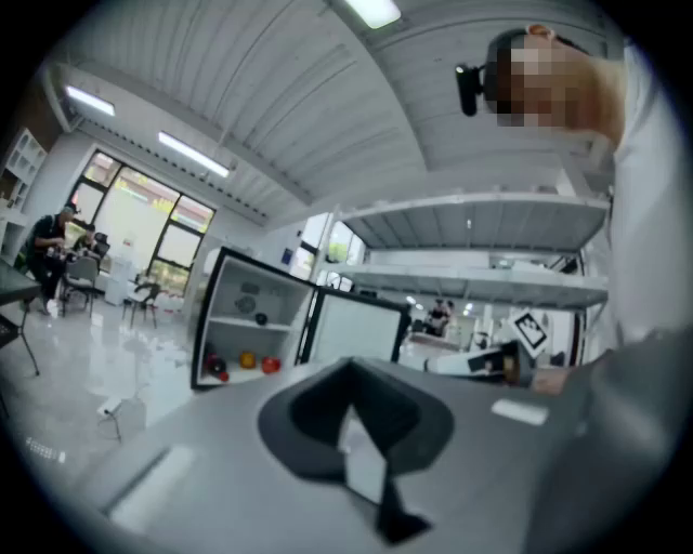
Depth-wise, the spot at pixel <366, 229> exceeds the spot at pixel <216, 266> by 96 centimetres.
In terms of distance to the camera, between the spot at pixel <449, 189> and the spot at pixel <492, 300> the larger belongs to the spot at pixel <449, 189>.
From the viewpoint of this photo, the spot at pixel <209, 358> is 42 centimetres away.
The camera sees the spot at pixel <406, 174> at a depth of 166 centimetres.
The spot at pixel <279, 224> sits 340 centimetres from the camera.
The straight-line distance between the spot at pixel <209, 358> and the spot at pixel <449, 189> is 230 centimetres.
